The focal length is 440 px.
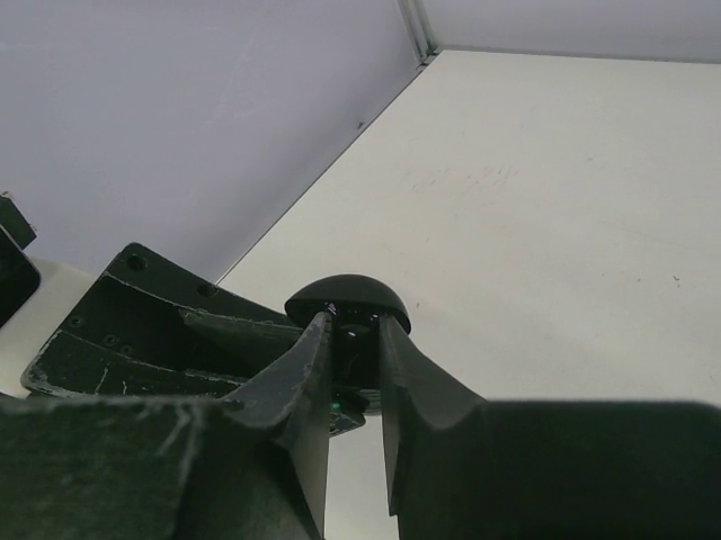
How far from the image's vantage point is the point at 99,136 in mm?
543

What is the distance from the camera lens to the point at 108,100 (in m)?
0.535

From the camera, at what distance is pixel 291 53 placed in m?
0.666

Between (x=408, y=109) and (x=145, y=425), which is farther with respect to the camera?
(x=408, y=109)

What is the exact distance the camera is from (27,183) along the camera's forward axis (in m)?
0.513

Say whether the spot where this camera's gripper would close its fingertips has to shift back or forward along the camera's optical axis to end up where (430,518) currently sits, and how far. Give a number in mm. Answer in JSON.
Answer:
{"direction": "back", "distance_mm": 84}

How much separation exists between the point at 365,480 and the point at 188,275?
0.278 metres

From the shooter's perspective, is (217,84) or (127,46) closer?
(127,46)

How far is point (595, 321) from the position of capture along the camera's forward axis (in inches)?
15.24

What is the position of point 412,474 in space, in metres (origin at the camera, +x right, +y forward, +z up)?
(0.008, 0.072, -0.033)

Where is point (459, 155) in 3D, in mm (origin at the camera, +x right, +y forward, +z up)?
(129, 585, 157)

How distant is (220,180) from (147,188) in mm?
108

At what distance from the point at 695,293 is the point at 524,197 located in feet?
0.638

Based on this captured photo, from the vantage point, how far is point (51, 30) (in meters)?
0.475

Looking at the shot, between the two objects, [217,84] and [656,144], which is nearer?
[656,144]

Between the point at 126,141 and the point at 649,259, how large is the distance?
61.5 centimetres

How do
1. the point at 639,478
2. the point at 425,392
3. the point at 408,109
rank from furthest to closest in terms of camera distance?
the point at 408,109 > the point at 425,392 > the point at 639,478

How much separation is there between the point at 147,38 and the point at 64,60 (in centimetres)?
9.7

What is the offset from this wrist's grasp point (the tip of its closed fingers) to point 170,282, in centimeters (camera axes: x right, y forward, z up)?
(-8.2, 4.2, 1.3)

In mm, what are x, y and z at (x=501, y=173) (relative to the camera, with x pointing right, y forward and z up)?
(171, 535, 122)

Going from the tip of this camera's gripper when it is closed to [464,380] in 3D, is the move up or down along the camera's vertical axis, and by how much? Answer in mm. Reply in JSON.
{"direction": "down", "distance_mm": 82}

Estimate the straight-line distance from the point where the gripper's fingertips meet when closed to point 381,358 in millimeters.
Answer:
18

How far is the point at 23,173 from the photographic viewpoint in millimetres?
508

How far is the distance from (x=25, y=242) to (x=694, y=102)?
0.615 m

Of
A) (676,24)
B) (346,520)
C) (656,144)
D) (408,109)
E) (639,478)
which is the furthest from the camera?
(408,109)

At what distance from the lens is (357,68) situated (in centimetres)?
75.5

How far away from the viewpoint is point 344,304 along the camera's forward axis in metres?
0.153
